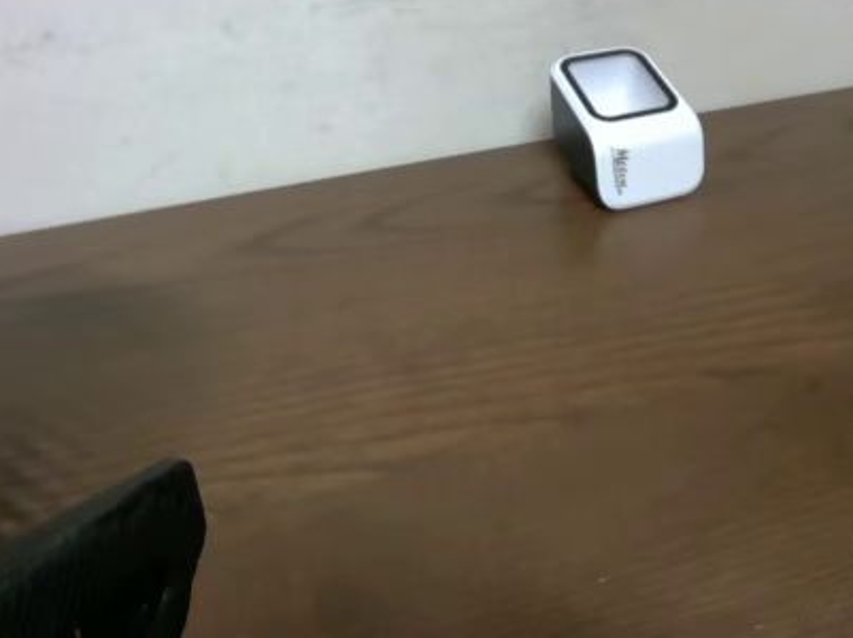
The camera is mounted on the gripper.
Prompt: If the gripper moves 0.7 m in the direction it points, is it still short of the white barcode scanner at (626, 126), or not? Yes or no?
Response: No

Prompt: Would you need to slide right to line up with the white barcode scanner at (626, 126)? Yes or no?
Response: Yes

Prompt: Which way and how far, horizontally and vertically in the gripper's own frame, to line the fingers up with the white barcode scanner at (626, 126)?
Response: 0.068 m right, then 0.062 m down

